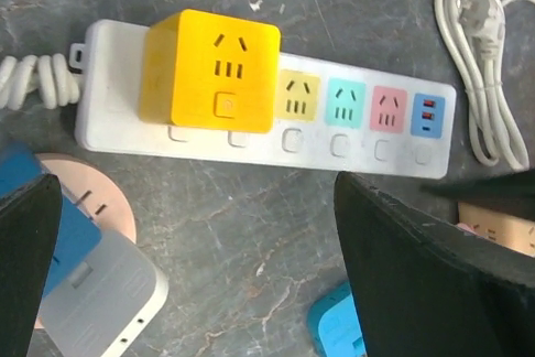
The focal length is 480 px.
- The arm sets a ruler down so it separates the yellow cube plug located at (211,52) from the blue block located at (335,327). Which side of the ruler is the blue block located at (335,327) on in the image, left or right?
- right
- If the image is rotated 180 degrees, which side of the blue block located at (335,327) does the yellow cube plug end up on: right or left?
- right
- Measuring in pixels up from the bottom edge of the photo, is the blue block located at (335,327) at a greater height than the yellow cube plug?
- no
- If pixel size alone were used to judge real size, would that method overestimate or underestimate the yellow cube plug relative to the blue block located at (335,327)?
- overestimate
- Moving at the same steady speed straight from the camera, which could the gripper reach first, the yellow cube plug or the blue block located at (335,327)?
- the yellow cube plug
